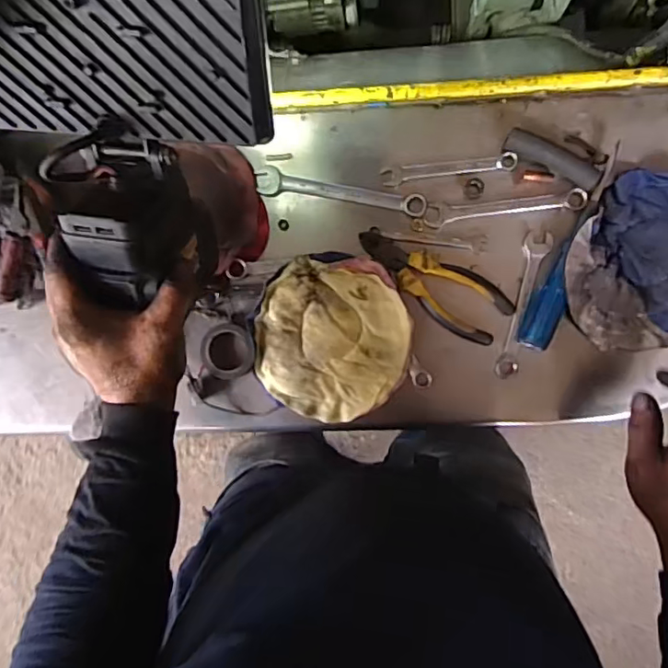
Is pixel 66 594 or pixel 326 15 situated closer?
pixel 66 594

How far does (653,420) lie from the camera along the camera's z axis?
450 millimetres

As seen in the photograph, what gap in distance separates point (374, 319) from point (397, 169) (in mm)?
146

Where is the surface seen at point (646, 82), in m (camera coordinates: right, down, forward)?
(0.290, -0.233, 0.518)

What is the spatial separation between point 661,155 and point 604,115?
0.214 ft

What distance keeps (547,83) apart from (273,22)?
1.452 ft

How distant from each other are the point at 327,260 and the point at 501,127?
0.21m

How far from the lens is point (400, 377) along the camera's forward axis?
54.1 cm

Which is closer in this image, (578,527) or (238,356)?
(238,356)

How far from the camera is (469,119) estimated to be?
53.5 cm

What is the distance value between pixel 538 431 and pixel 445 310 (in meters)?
0.96

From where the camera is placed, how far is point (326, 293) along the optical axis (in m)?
0.53

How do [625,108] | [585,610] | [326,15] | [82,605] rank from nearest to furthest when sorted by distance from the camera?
[82,605], [625,108], [326,15], [585,610]

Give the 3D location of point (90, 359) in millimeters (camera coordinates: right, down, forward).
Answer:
(-179, 19, 406)

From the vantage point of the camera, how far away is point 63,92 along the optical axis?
0.38 m

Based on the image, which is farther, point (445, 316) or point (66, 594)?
point (445, 316)

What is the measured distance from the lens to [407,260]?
527mm

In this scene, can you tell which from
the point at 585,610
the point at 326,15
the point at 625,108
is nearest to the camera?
the point at 625,108

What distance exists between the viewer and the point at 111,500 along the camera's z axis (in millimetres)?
400

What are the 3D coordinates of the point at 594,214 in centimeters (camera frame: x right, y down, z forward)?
(23.8, -10.9, 50.8)

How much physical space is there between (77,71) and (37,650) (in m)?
0.38

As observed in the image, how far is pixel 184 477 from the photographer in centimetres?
144.5

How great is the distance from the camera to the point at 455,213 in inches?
21.09
